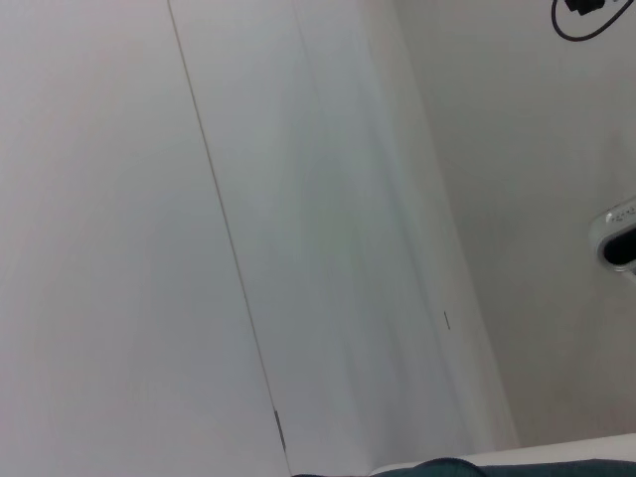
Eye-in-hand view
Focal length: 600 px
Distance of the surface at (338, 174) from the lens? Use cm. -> 101.8 centimeters
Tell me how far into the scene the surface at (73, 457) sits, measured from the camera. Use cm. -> 44.4 centimeters
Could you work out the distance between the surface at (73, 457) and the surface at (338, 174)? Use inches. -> 26.4 inches
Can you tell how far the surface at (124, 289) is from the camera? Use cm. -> 52.8 centimeters
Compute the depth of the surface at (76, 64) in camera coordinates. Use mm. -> 551 millimeters
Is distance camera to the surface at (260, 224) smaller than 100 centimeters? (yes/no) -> yes
